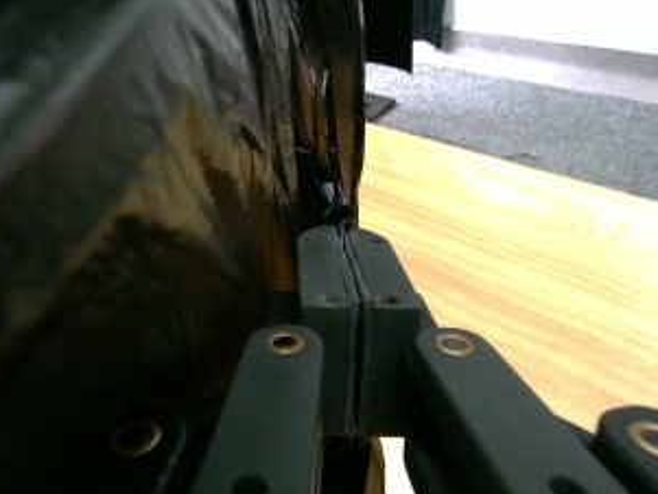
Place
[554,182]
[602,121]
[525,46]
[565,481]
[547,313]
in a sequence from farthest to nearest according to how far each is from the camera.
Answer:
[525,46], [602,121], [554,182], [547,313], [565,481]

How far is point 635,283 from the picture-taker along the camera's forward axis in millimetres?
297

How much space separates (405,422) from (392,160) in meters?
0.36

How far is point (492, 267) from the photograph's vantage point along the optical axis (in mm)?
323

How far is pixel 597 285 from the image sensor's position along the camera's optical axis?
0.986 ft

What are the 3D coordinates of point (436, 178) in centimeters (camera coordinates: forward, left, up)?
(39.5, -8.7, 5.7)

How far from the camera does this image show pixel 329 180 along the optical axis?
12.5 cm

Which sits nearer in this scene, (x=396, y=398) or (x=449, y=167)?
(x=396, y=398)

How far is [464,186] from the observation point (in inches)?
15.00

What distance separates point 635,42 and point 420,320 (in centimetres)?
175.2

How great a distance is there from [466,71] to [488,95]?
17.9 cm

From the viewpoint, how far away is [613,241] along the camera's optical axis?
322mm

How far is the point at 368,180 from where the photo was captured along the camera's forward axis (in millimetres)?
408

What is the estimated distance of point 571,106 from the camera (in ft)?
4.75

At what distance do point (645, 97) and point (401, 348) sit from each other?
1.66m

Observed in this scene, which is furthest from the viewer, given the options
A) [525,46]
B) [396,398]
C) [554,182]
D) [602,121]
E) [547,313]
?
[525,46]

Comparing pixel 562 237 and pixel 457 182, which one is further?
pixel 457 182

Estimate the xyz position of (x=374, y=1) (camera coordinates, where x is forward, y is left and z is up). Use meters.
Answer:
(1.310, -0.126, 0.681)

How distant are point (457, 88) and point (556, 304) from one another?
1.49m

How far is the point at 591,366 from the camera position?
26.7 centimetres

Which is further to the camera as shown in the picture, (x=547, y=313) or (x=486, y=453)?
(x=547, y=313)

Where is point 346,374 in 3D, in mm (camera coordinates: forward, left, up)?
(79, -3, -21)

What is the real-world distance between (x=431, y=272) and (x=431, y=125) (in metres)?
1.27
